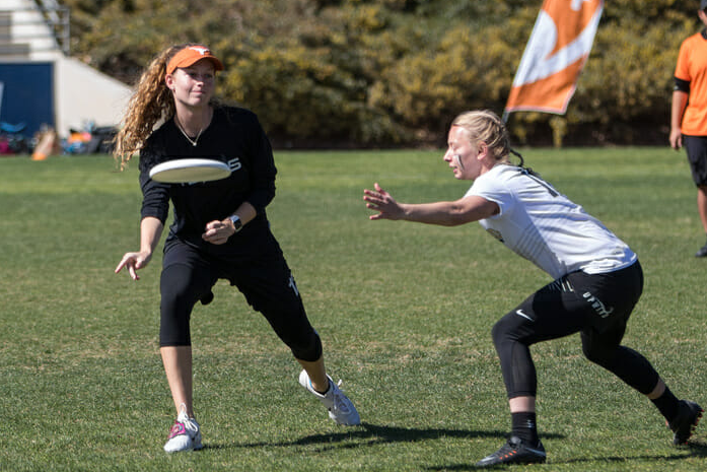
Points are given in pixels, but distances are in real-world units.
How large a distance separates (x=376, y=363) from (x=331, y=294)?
4026 millimetres

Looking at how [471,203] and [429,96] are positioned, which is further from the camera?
[429,96]

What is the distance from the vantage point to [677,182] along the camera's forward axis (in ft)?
106

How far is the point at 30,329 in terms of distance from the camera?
13.0 m

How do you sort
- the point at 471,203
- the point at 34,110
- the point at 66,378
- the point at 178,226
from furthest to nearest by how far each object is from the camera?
the point at 34,110 → the point at 66,378 → the point at 178,226 → the point at 471,203

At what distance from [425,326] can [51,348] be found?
260 centimetres

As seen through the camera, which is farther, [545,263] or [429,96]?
[429,96]

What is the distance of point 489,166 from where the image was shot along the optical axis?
779 centimetres

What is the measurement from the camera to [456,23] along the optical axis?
58.9m

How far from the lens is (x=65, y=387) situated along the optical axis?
405 inches

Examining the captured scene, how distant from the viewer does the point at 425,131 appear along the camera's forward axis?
182 feet

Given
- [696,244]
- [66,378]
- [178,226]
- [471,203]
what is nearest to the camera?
[471,203]

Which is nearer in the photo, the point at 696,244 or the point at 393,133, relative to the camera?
the point at 696,244

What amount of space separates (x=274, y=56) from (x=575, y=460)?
4469 cm

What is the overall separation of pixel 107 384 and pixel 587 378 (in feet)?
8.62

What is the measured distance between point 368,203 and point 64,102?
1821 inches

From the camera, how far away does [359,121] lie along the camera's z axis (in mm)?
54048

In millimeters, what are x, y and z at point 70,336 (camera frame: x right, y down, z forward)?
(-1879, 667, 12590)

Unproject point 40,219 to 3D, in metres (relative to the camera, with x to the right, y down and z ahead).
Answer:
(-4.08, -0.21, 24.70)

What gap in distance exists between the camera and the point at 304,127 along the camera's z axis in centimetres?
5395

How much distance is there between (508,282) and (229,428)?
7327mm

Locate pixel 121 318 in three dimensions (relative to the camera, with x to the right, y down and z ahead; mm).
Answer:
(-1676, 593, 13681)

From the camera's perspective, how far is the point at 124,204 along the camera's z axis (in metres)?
28.0
